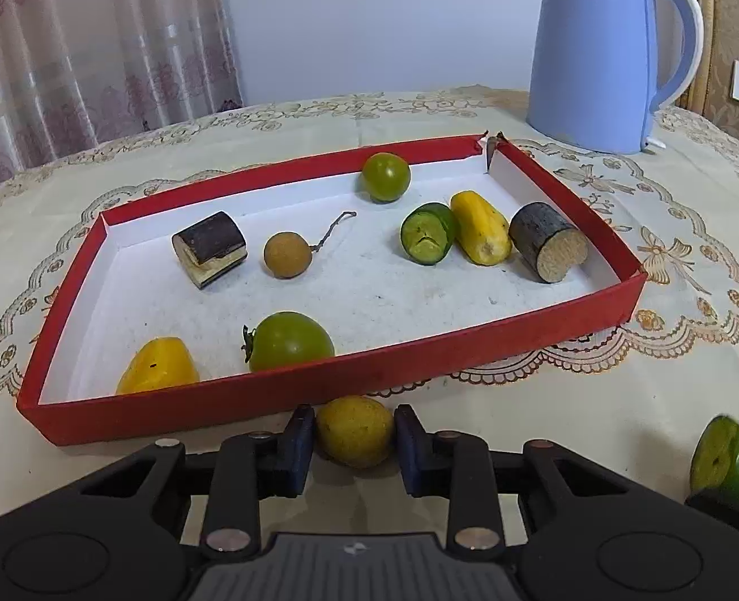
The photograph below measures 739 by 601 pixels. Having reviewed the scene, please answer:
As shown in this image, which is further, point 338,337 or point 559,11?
point 559,11

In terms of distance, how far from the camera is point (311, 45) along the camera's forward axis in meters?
1.074

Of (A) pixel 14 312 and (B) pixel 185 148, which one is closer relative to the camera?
(A) pixel 14 312

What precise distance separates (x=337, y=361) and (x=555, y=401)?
0.101 m

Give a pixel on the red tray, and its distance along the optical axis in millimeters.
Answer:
(477, 356), 182 millimeters

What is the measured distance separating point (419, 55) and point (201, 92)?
2.189 feet

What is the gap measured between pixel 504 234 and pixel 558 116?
26.8 cm

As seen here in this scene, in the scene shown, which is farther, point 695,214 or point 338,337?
point 695,214

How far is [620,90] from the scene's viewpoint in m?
0.355

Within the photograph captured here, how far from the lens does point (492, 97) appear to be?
53.1cm

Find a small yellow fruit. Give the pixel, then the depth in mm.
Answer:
(355, 431), 134 mm

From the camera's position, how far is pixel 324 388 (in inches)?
6.67

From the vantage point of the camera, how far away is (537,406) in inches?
6.87

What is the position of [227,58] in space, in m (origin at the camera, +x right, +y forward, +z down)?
(-0.439, 1.131, -0.769)

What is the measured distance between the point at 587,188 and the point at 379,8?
974mm

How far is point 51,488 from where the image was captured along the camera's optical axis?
5.68 inches

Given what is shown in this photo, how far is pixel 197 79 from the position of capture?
110.2cm

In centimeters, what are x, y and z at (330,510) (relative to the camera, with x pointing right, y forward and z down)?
(-1.4, 14.5, 7.8)

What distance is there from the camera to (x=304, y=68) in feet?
3.703

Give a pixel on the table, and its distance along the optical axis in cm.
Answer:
[697, 254], 25.3 cm
